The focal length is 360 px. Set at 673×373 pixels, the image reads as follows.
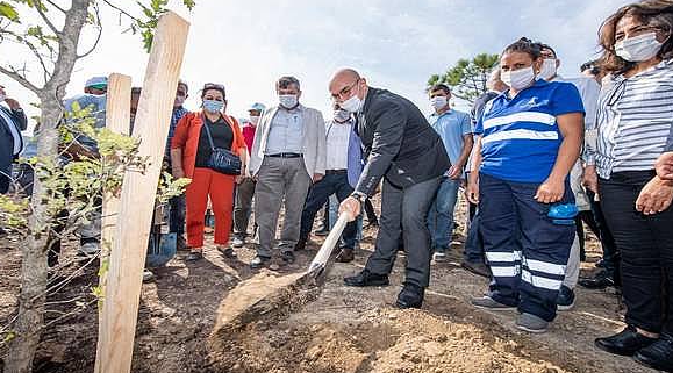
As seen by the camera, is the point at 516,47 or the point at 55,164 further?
the point at 516,47

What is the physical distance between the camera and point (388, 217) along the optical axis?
123 inches

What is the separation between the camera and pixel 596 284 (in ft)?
12.3

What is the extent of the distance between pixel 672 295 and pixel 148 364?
2842 mm

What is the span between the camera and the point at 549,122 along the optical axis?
2.43 metres

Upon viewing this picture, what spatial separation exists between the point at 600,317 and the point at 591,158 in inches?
50.2

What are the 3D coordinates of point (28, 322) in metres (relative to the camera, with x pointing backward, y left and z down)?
(-1.55, 1.32, 0.58)

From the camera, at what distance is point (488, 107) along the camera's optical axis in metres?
2.88

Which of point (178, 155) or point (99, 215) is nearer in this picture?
point (99, 215)

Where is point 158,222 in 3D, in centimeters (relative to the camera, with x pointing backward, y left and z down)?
(-363, 179, 36)

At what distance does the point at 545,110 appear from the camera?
2.42 metres

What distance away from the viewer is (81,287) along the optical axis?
10.1ft

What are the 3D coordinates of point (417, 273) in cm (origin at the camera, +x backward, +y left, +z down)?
(-277, -61, 66)

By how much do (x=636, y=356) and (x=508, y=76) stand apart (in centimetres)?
186

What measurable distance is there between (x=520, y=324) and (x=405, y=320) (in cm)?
82

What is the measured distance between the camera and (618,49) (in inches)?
84.3

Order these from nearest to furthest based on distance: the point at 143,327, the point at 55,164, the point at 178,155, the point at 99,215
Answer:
the point at 55,164 < the point at 99,215 < the point at 143,327 < the point at 178,155

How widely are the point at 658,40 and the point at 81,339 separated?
3772mm

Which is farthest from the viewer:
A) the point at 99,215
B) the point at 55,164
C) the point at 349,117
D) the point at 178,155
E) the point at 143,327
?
the point at 349,117

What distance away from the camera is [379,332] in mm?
2171

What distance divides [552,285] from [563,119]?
3.59ft

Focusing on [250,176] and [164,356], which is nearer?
[164,356]

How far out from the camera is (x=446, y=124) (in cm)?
486
